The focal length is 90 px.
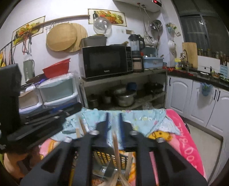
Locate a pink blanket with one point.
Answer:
(187, 143)

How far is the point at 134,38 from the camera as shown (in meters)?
0.810

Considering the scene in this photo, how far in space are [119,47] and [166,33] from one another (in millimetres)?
1167

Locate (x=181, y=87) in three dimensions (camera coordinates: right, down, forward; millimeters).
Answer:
(950, -88, 963)

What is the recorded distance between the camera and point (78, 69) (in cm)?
94.4

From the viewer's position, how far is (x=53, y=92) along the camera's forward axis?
1.971 ft

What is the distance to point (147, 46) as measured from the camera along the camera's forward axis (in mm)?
1064

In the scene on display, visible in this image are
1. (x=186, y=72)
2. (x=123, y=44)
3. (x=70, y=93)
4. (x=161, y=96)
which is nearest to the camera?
(x=70, y=93)

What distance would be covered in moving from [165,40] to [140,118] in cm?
150.2

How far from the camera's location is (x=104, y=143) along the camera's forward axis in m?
0.070

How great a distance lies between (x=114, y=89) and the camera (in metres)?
0.971

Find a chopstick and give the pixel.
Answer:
(117, 151)

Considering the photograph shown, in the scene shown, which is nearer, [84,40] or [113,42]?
[84,40]

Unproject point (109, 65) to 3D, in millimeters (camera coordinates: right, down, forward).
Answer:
(-37, -241, 717)

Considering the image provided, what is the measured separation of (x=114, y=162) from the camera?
21.2cm

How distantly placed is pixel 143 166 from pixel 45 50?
3.826ft

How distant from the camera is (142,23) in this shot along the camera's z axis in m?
1.114

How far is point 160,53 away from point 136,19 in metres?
0.766

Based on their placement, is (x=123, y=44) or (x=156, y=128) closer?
(x=156, y=128)
